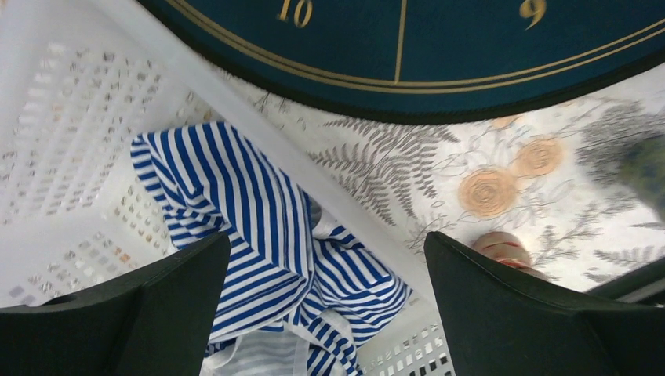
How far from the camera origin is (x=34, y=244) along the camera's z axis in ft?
0.902

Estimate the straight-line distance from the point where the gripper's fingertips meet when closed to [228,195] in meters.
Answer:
0.104

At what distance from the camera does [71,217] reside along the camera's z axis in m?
0.303

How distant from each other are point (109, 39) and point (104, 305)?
184mm

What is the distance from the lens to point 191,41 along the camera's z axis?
244 mm

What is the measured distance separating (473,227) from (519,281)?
184mm

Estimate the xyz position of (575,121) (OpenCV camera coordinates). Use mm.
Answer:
(159, -46, 219)

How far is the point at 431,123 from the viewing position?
235 mm

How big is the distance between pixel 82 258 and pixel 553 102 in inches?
15.35

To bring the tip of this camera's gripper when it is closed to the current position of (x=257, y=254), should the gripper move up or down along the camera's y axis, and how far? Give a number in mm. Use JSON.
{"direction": "down", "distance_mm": 27}

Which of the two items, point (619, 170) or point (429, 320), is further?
point (429, 320)

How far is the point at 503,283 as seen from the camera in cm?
8.5

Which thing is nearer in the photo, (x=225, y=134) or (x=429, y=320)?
(x=225, y=134)

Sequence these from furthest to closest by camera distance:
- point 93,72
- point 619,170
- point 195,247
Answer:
point 619,170, point 93,72, point 195,247

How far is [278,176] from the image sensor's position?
0.233m

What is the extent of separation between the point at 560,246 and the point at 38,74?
35.4 centimetres

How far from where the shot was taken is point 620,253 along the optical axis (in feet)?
0.805

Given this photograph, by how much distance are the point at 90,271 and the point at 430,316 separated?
0.990 ft

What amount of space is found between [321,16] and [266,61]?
5.0cm

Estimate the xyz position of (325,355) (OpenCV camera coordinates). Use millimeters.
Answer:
(-8, 145, 298)

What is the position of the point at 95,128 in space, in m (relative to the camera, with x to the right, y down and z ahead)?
(-0.172, -0.046, 0.241)

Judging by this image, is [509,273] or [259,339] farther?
[259,339]

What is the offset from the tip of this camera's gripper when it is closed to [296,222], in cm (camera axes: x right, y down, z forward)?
(-2.4, 0.3, 8.3)

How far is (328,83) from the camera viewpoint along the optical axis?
0.237m

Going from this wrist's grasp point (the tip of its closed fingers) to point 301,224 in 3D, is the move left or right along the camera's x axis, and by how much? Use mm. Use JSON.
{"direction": "left", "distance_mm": 20}

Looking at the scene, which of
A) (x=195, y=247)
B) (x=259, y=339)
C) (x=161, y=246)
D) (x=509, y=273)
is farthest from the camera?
(x=161, y=246)

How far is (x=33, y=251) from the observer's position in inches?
10.69
